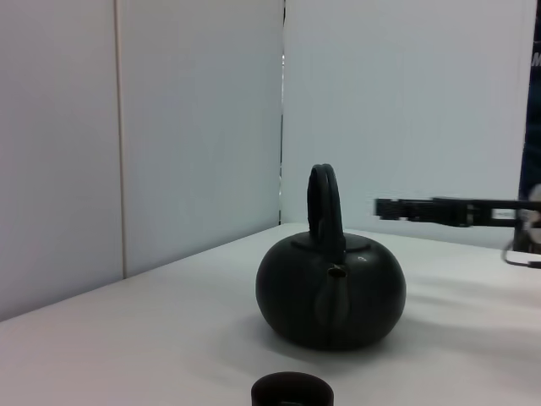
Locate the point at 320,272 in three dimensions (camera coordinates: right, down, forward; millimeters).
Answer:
(45, 54, 411)

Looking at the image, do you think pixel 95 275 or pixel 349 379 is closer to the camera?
pixel 349 379

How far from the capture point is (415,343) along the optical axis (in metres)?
0.462

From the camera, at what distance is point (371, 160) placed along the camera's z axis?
2.934ft

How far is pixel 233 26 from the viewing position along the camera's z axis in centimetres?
78.9

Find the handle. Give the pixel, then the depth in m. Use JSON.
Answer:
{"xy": [325, 204], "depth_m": 0.412}

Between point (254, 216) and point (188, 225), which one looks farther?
point (254, 216)

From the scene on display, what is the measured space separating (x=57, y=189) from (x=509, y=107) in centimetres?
64.5

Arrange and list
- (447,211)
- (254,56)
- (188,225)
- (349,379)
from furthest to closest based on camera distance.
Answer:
1. (254,56)
2. (188,225)
3. (447,211)
4. (349,379)

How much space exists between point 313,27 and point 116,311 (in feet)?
1.998

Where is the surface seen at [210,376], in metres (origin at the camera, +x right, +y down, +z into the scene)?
(-0.042, 0.133, 0.401)

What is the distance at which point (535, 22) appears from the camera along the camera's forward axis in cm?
75.5

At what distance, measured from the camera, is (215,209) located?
80.1 cm

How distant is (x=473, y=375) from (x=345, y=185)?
54.6 cm

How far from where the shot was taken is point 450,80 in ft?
2.673

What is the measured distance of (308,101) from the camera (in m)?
0.930

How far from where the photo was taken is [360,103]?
2.911ft

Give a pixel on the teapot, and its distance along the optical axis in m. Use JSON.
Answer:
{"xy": [331, 292], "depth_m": 0.404}

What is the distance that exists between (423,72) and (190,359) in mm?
614
